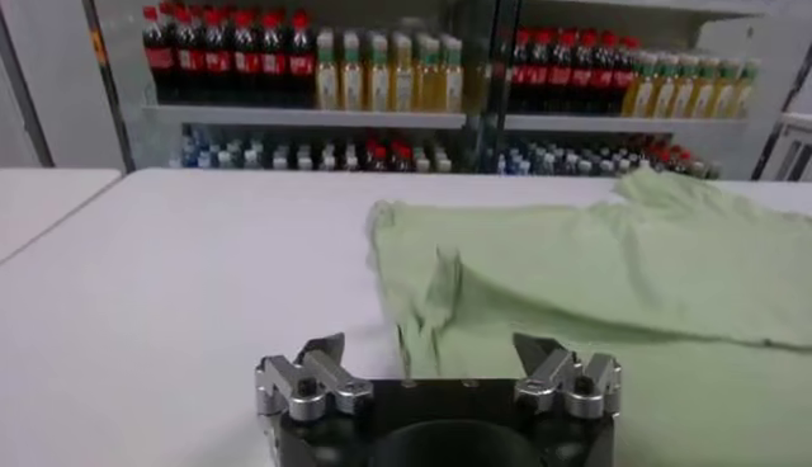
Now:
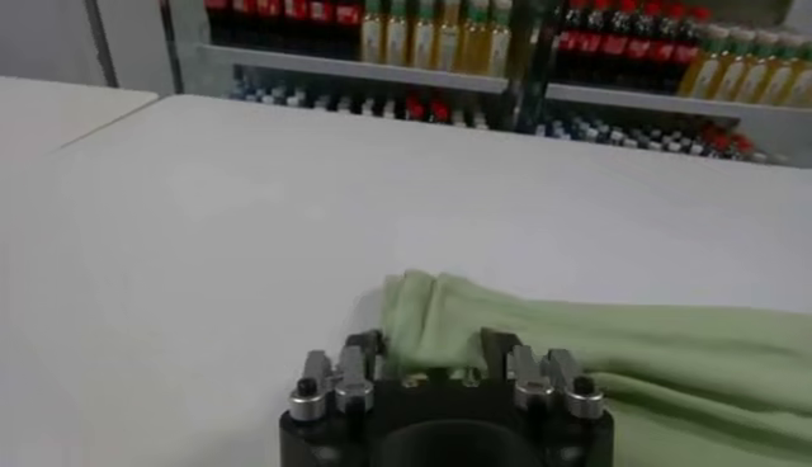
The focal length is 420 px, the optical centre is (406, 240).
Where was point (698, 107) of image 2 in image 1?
[639, 126]
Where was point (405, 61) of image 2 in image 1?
[362, 105]
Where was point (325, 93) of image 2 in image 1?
[283, 143]
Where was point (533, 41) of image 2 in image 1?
[487, 77]
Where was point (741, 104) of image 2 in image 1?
[676, 120]
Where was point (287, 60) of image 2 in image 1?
[242, 114]
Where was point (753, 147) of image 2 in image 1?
[691, 157]
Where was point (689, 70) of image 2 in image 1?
[628, 93]
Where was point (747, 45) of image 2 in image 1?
[674, 67]
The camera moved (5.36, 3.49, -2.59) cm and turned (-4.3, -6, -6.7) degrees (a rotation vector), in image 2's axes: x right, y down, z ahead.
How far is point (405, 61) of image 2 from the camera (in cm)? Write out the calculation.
Match in image 1: (362, 105)
Lens distortion: small
With the camera's turn undone = (362, 105) rotated by (4.3, 6, 6.7) degrees = (424, 68)
Shift in x = 424 - 405 = 19 px
Pixels from centre = 424 - 406 = 18 px
Depth = (focal length * move right - pixels from centre * move ahead) / shift = (420 * 5.36 - 18 * (-2.59)) / 19 = (2251.2 - (-46.62)) / 19 = 2297.82 / 19 = 120.9 cm
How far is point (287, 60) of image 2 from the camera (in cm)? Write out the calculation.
Match in image 1: (242, 114)
Lens distortion: small
With the camera's turn undone = (242, 114) rotated by (4.3, 6, 6.7) degrees = (304, 68)
Shift in x = 304 - 287 = 17 px
Pixels from centre = 304 - 406 = -102 px
Depth = (focal length * move right - pixels from centre * move ahead) / shift = (420 * 5.36 - (-102) * (-2.59)) / 17 = (2251.2 - 264.18) / 17 = 1987.02 / 17 = 116.9 cm
